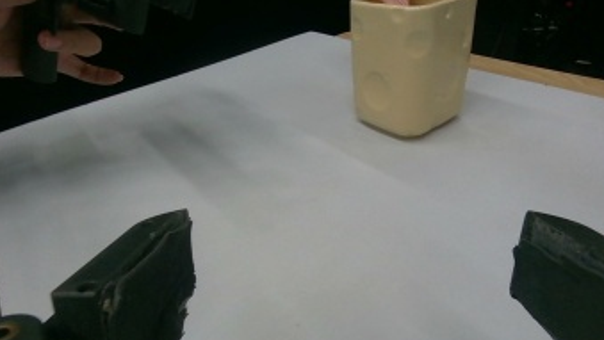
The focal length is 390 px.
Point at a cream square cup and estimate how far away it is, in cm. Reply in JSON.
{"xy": [412, 64], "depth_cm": 29.6}
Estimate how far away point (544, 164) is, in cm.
29.6
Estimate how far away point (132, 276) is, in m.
0.067
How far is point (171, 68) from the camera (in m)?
0.732
